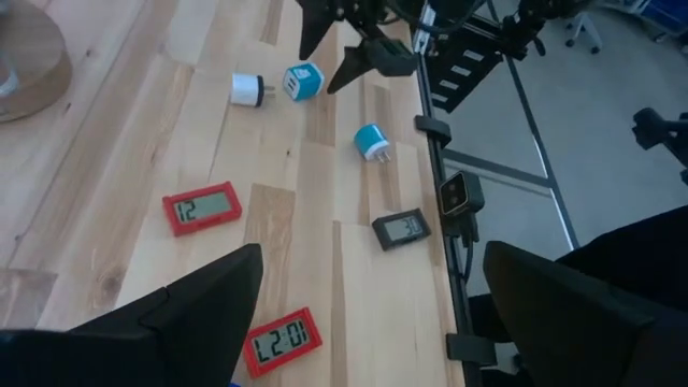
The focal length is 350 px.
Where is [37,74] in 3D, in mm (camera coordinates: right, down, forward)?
(-272, -108, 304)

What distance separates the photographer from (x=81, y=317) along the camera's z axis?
25.9 centimetres

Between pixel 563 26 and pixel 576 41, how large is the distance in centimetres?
23.3

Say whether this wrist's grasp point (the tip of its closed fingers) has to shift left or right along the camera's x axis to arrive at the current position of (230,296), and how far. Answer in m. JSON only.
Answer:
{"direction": "left", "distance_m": 0.038}

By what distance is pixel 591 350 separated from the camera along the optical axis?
0.07 metres

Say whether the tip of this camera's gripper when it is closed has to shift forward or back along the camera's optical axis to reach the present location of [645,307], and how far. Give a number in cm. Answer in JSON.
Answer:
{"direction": "back", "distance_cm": 4.5}

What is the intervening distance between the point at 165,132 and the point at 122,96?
60 mm

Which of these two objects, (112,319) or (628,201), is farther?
(628,201)

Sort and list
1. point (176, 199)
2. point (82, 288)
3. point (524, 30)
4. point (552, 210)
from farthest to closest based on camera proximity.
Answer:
point (552, 210)
point (524, 30)
point (176, 199)
point (82, 288)

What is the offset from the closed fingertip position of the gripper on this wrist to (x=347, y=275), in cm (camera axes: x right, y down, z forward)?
(-0.9, 6.1, 24.9)

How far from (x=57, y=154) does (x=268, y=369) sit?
0.872 feet

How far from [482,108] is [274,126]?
6.887 ft

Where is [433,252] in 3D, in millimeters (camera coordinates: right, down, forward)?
(104, 65, 416)

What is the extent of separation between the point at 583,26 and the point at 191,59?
4.48 metres

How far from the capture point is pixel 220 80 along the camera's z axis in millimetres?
422

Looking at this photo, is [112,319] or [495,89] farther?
[495,89]

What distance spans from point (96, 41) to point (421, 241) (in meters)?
0.43

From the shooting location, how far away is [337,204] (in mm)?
397

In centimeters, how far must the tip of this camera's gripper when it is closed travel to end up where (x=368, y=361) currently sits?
25.3

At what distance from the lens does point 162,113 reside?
370mm

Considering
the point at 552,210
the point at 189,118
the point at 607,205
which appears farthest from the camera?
the point at 607,205

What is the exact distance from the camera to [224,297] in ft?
0.26

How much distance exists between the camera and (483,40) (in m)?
0.72

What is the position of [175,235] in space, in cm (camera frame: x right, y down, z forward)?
(-15.3, 3.5, 31.2)

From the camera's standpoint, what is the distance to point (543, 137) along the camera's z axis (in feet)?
7.62

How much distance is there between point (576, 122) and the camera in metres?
2.61

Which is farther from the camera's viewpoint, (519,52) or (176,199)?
(519,52)
